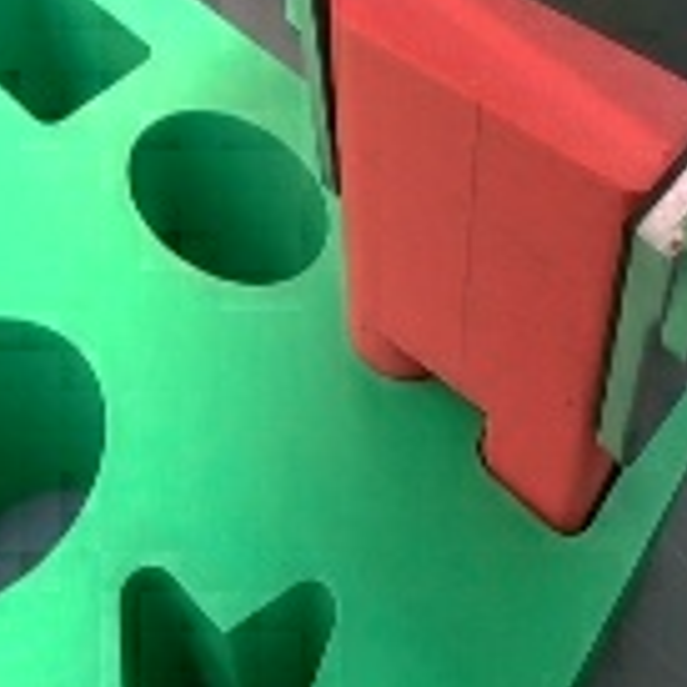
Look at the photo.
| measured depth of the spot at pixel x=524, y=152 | 112 mm. |
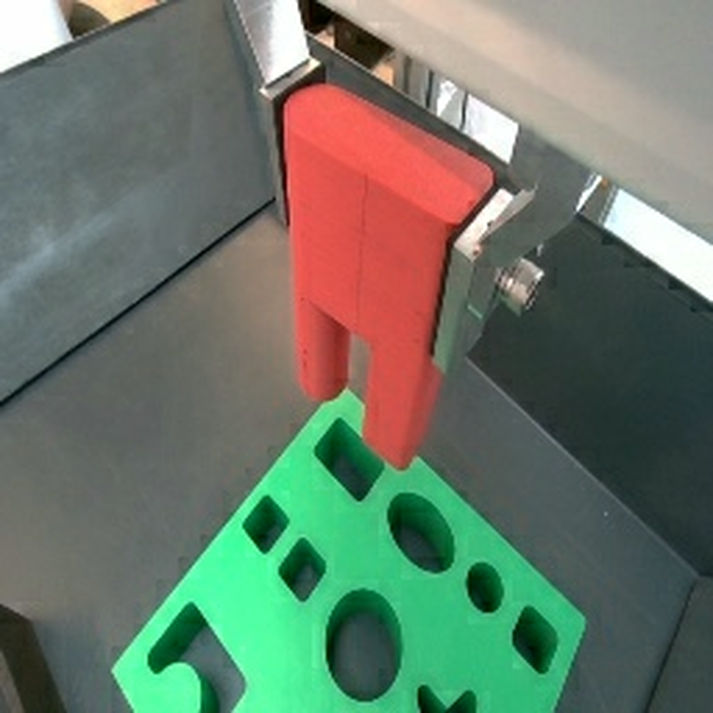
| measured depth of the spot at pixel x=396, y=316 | 131 mm. |
